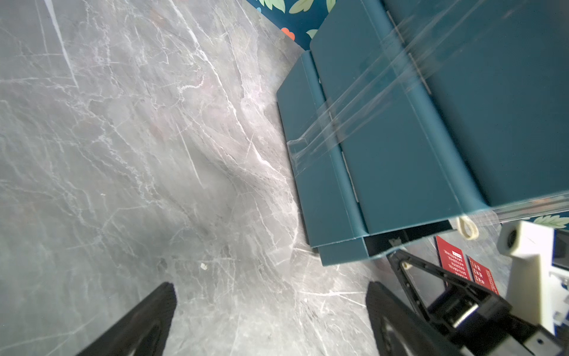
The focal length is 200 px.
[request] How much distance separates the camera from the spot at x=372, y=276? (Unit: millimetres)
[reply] The spot at x=372, y=276 sits about 258 millimetres away.
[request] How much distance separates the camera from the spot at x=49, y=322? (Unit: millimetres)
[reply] The spot at x=49, y=322 sits about 117 millimetres away.
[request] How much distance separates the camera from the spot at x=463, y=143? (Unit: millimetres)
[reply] The spot at x=463, y=143 sits about 114 millimetres away.
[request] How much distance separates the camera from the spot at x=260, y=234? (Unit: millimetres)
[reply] The spot at x=260, y=234 sits about 202 millimetres away.
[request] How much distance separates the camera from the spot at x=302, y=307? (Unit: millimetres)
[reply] The spot at x=302, y=307 sits about 196 millimetres away.
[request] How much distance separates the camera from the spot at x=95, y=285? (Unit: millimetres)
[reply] The spot at x=95, y=285 sits about 132 millimetres away.
